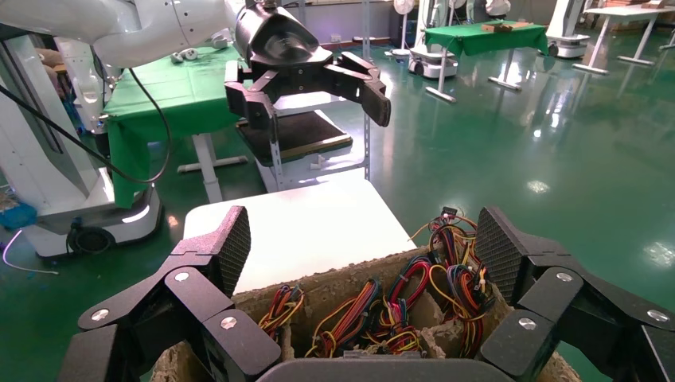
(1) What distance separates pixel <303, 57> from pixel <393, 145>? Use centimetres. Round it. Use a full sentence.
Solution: A string stretched from pixel <303, 57> to pixel <393, 145> would measure 265 cm.
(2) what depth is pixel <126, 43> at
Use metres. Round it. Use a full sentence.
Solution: The distance between the lens and pixel <126, 43> is 0.50 m.
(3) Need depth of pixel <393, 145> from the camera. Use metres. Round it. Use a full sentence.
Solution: The z-distance from the camera to pixel <393, 145> is 2.91 m.
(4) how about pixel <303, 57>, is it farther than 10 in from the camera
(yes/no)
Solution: yes
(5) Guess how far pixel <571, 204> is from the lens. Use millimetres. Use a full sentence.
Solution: Pixel <571, 204> is at a depth of 2170 mm.
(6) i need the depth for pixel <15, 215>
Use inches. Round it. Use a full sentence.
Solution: Relative to the camera, pixel <15, 215> sits at a depth of 63 in.
